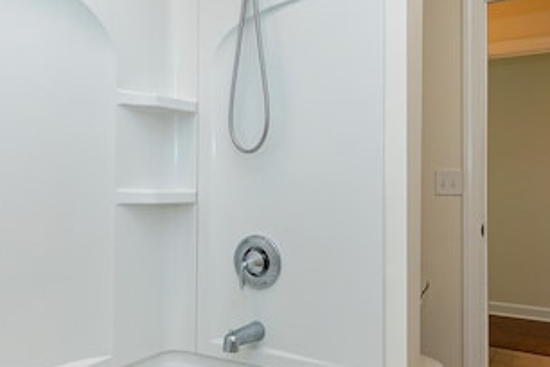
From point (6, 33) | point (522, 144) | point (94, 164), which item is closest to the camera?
point (6, 33)

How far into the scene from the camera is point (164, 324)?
168 cm

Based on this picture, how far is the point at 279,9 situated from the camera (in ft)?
5.11

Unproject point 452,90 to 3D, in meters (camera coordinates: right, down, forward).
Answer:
(0.86, -0.46, 2.58)

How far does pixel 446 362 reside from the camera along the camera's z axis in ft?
8.42

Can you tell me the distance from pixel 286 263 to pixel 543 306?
3766 millimetres

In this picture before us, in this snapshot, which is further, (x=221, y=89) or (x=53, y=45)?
(x=221, y=89)

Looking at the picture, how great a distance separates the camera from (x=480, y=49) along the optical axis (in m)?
2.56

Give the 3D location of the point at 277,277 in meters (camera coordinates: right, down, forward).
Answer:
(0.00, 0.29, 1.54)

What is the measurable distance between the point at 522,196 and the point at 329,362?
3720 millimetres

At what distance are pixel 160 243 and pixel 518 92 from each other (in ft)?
13.0

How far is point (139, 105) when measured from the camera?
153 cm

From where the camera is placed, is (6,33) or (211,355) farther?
(211,355)

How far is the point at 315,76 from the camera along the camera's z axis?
59.1 inches

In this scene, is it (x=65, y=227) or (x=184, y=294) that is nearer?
(x=65, y=227)

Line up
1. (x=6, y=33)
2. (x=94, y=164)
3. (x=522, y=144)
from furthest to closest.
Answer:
(x=522, y=144), (x=94, y=164), (x=6, y=33)

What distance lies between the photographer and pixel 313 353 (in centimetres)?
148

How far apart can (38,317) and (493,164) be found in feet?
14.2

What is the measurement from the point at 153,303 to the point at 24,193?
597 millimetres

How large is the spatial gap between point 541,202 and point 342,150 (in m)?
3.68

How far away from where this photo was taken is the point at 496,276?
15.3 ft

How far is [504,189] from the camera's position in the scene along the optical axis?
4650 millimetres

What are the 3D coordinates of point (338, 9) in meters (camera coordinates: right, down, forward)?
(0.17, -0.50, 1.47)
